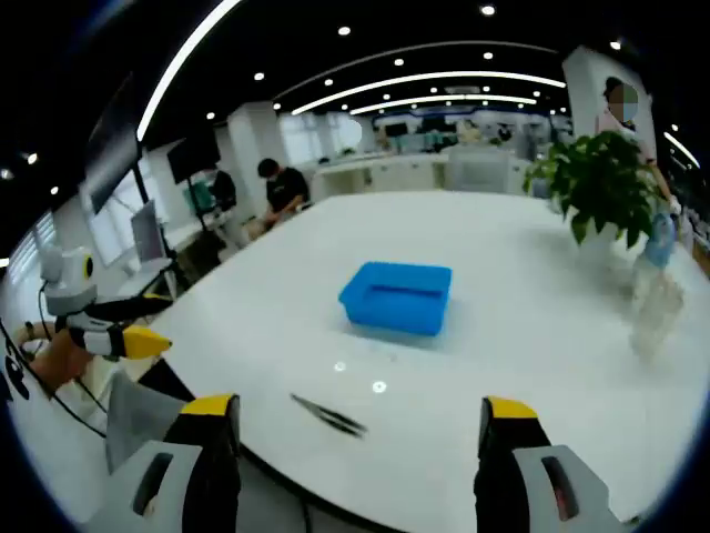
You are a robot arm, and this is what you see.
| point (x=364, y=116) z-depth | 513.8 centimetres. |
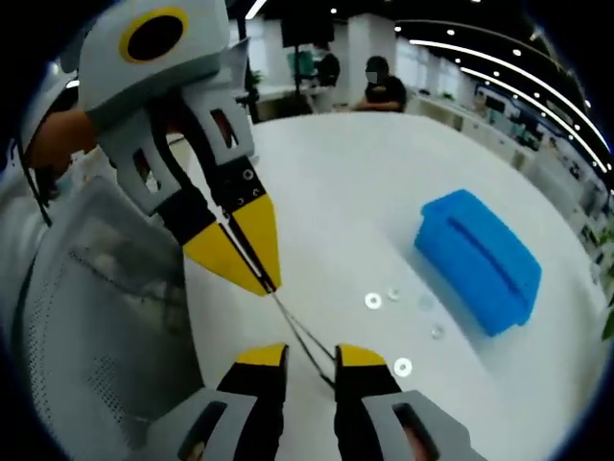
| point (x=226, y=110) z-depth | 8.1 centimetres. |
